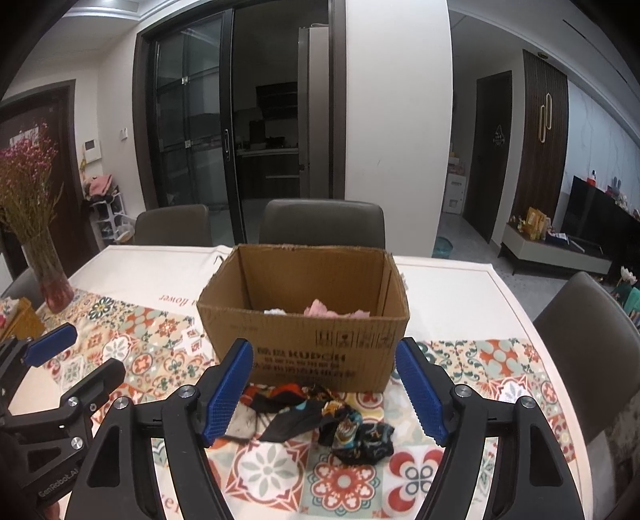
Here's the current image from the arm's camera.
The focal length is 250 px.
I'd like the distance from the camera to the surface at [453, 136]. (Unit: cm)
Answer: I'd say 293.3 cm.
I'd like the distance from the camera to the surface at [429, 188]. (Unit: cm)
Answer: I'd say 126.5 cm.
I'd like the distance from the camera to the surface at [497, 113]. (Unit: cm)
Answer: I'd say 185.4 cm.
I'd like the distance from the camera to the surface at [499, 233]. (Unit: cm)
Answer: I'd say 214.7 cm.
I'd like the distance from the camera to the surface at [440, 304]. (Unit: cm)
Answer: I'd say 47.4 cm.
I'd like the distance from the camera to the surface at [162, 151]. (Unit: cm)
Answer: I'd say 140.4 cm.
